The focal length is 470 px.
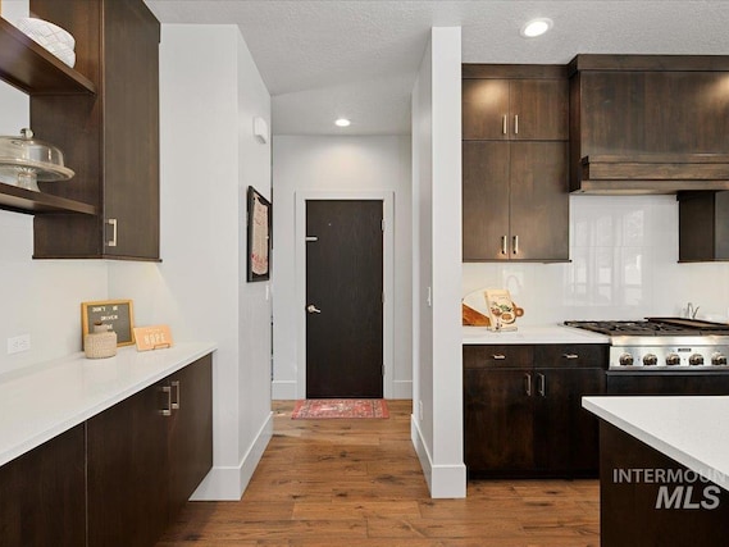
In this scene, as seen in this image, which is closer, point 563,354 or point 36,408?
point 36,408

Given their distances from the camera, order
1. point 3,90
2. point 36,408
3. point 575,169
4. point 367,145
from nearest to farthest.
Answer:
point 36,408, point 3,90, point 575,169, point 367,145

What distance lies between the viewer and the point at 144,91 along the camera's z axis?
2449mm

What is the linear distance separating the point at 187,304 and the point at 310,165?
98.6 inches

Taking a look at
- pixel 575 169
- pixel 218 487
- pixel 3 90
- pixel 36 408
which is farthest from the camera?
pixel 575 169

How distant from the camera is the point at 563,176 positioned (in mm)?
3203

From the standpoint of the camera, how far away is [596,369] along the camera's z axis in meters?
2.88

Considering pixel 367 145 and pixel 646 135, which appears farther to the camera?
pixel 367 145

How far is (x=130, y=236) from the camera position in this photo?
2.29 m

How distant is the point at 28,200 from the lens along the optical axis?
5.44 feet

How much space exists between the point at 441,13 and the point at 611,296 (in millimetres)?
2349

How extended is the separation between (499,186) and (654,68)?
4.01ft

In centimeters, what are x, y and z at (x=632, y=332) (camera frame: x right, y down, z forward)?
(164, 36, 291)

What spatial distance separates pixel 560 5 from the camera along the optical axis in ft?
8.12

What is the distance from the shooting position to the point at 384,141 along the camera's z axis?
4.78 meters

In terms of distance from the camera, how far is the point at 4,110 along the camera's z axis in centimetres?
190

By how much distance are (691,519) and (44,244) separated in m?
2.49

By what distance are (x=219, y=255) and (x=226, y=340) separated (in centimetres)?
48

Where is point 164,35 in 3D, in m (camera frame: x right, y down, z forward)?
(-1.12, -1.34, 2.66)

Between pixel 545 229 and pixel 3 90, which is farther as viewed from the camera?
pixel 545 229

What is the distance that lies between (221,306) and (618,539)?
2.08 metres

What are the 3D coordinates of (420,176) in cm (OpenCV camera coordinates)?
(39, -67, 328)

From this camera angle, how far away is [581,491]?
110 inches
